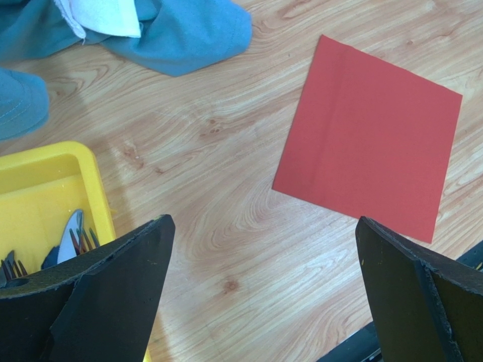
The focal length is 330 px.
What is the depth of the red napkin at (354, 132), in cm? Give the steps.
Real size ≈ 20.1 cm
Opposite edges: (296, 112), (447, 164)
Apparent size = √((447 - 296)² + (164 - 112)²) = 160 px
Depth = focal length × real size / apparent size = 330 × 20.1 / 160 = 41.5 cm
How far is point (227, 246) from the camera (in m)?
0.34
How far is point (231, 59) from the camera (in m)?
0.37
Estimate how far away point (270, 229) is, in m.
0.36
